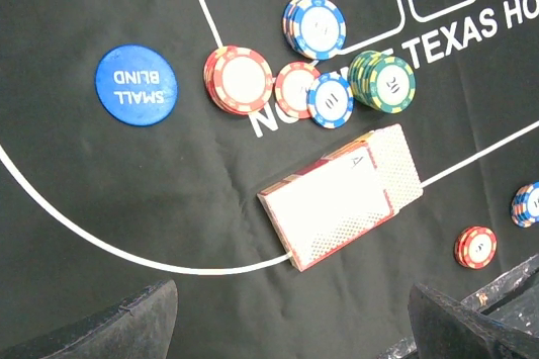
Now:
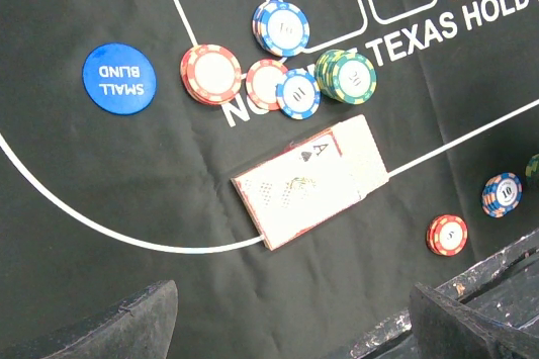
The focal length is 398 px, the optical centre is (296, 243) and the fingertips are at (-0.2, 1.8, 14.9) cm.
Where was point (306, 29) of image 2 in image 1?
[343, 29]
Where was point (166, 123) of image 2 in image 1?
[188, 135]
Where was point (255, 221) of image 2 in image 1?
[282, 239]
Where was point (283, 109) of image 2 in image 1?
[315, 118]
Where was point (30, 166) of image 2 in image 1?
[38, 185]
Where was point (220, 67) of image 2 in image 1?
[251, 73]
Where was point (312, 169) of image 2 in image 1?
[345, 183]
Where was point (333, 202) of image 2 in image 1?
[364, 218]
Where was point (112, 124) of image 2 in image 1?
[129, 137]
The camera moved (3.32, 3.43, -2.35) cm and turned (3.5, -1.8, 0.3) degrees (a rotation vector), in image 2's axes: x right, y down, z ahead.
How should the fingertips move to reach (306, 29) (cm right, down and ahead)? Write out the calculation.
In image 1: (343, 29)
Lens distortion: small
With the camera's turn undone = (343, 29) rotated by (-3.5, 1.8, -0.3) degrees = (353, 58)
Shift in x = 353 − 306 = 47 px
Pixels from centre = 353 − 296 = 57 px
Depth = (focal length × move right − pixels from centre × move ahead) / shift = (398 × 3.32 − 57 × (-2.35)) / 47 = (1321.36 − (-133.95)) / 47 = 1455.31 / 47 = 31.0 cm
Right of the camera ≈ 0.8 cm
Down from the camera ≈ -16.9 cm
Offset = (right, down, depth) − fingertips = (0.8, -16.9, 31.0) − (-0.2, 1.8, 14.9) = (1.0, -18.7, 16.1) cm
Between the fingers? no
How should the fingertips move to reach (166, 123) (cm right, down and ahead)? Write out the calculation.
In image 1: (188, 135)
Lens distortion: small
With the camera's turn undone = (188, 135) rotated by (-3.5, 1.8, -0.3) degrees = (202, 162)
Shift in y = 162 − 123 = 39 px
Pixels from centre = 162 − 243 = -81 px
Depth = (focal length × move down − pixels from centre × move ahead) / shift = (398 × 3.43 − (-81) × (-2.35)) / 39 = (1365.14 − 190.35) / 39 = 1174.79 / 39 = 30.1 cm
Right of the camera = (x − centre x) × depth / focal length = (166 − 296) × 30.1 / 398 = -9.8 cm
Down from the camera = (y − centre y) × depth / focal length = (123 − 243) × 30.1 / 398 = -9.1 cm
Offset = (right, down, depth) − fingertips = (-9.8, -9.1, 30.1) − (-0.2, 1.8, 14.9) = (-9.6, -10.9, 15.2) cm
Between the fingers? no
